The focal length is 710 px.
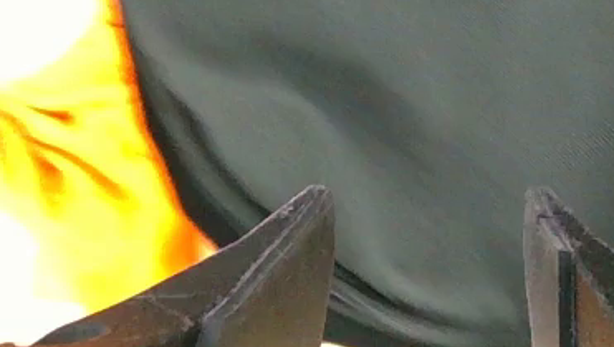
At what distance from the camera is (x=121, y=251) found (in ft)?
1.54

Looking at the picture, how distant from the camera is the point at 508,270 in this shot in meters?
0.21

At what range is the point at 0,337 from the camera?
65.0cm

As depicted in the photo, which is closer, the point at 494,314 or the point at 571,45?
the point at 571,45

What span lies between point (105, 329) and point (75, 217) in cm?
42.5

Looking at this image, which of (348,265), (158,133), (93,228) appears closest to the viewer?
(348,265)

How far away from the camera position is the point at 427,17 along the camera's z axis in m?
0.23

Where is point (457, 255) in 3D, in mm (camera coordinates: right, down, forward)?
(48, 26, 225)

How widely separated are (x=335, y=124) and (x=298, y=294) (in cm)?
14.4

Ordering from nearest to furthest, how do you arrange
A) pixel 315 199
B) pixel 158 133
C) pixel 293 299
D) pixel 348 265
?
pixel 293 299 → pixel 315 199 → pixel 348 265 → pixel 158 133

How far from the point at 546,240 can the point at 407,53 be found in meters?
0.14

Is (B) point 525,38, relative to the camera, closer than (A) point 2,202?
Yes

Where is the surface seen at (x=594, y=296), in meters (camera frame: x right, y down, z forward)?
(0.035, 0.015, 0.083)

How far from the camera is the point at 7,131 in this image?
21.30 inches

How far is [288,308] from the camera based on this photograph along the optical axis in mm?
110

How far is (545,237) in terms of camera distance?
0.11 metres

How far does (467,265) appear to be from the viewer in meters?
0.22

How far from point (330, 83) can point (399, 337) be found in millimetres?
91

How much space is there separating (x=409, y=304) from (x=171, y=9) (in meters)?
0.15

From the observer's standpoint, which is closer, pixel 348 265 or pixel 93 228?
pixel 348 265

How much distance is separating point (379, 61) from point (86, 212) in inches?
11.68

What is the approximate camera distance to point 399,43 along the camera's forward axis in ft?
0.78

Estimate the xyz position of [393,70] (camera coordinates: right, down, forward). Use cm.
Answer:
(3.0, -3.5, 23.9)
